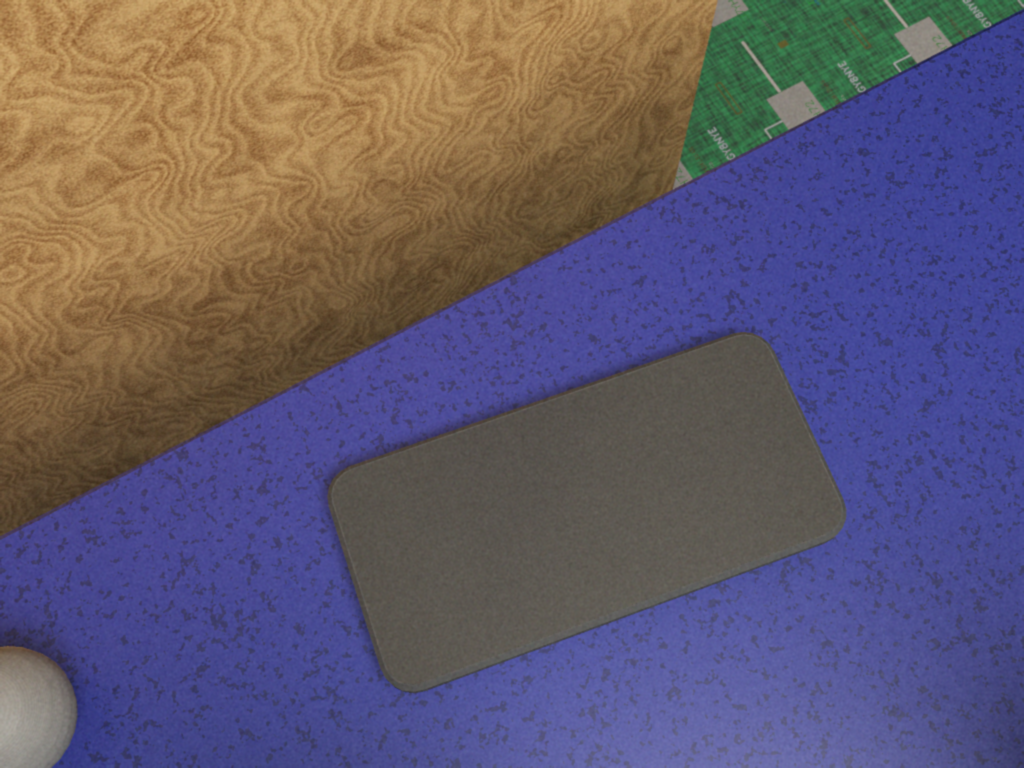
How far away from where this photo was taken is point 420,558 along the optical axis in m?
0.376

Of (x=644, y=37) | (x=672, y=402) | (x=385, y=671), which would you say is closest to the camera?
(x=385, y=671)

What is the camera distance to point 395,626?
1.212 feet

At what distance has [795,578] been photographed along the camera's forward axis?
382 millimetres

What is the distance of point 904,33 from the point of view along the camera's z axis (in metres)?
1.449

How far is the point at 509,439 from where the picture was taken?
389 mm

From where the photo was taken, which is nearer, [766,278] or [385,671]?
[385,671]

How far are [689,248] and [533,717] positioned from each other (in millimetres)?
166

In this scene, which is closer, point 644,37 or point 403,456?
point 403,456

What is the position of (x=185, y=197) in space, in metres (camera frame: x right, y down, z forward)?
(-0.164, -0.094, 0.612)

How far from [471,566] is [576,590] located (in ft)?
0.108

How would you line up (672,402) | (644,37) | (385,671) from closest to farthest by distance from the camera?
(385,671) < (672,402) < (644,37)

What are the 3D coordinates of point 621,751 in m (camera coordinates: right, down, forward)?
(0.033, 0.110, 0.365)

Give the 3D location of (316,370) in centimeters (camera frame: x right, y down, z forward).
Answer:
(-14.1, -1.0, 87.9)

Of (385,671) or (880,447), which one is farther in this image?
(880,447)

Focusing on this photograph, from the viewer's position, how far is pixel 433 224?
777 millimetres

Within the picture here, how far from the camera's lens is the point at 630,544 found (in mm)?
377

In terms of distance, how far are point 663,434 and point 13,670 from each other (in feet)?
0.669

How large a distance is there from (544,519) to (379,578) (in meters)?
0.054

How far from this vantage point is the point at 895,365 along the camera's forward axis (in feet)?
1.330

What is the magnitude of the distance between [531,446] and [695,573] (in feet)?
0.212

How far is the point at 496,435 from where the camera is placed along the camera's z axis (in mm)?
390

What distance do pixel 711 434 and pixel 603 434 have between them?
34 millimetres
